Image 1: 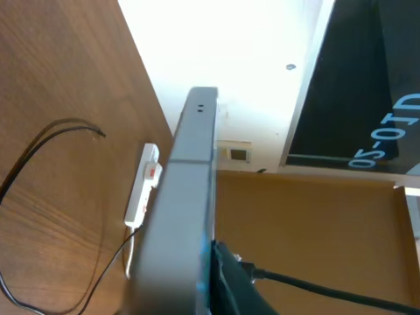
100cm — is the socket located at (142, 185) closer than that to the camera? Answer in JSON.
{"estimate": true}
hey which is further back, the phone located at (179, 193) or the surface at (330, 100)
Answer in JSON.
{"estimate": "surface at (330, 100)"}
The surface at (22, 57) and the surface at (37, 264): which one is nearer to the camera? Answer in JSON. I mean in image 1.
{"estimate": "surface at (22, 57)"}
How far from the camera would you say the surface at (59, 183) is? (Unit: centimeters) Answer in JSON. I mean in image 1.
{"estimate_cm": 39.3}
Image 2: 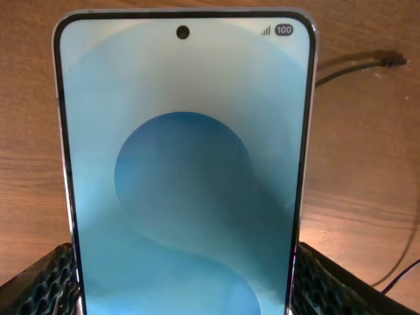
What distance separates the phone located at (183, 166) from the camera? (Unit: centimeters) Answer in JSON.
{"estimate_cm": 8.2}
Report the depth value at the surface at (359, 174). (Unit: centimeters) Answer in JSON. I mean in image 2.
{"estimate_cm": 33.5}
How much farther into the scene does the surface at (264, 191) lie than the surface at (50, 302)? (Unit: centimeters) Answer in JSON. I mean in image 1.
{"estimate_cm": 65.0}
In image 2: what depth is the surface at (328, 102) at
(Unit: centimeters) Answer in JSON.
{"estimate_cm": 29.8}
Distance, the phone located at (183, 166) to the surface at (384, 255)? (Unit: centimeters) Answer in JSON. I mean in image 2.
{"estimate_cm": 40.3}
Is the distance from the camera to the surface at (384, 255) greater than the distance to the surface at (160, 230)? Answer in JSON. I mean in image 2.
{"estimate": true}
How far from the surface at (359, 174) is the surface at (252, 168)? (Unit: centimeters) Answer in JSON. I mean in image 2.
{"estimate_cm": 29.6}
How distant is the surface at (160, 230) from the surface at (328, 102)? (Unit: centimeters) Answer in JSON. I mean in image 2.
{"estimate_cm": 26.3}
